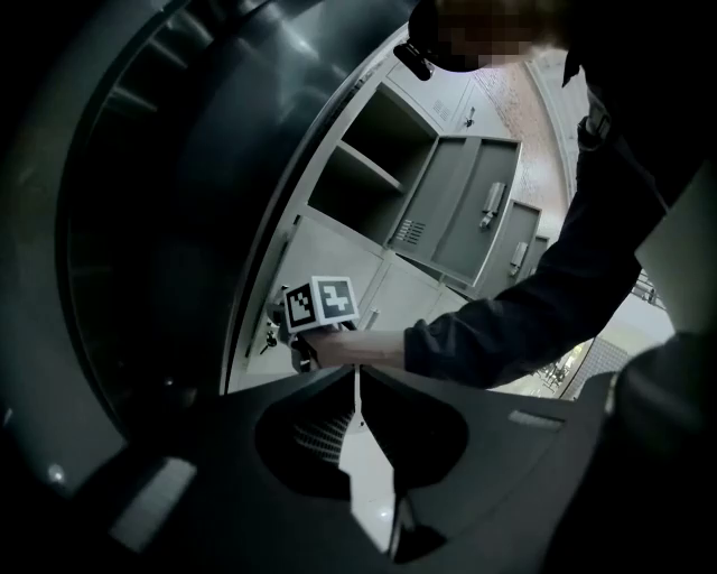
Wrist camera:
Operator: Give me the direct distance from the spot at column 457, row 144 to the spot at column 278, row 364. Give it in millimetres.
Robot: Roughly 878 mm.
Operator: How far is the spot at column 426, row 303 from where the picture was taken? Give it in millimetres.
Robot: That's 625 mm.
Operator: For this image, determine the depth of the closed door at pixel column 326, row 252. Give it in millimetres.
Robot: Depth: 417 mm.
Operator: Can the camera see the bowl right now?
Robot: no
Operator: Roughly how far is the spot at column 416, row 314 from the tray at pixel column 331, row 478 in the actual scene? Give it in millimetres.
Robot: I don't see the tray anywhere in the frame.
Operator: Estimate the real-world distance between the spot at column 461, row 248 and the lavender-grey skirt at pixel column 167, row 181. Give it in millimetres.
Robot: I can't find the lavender-grey skirt in this picture.
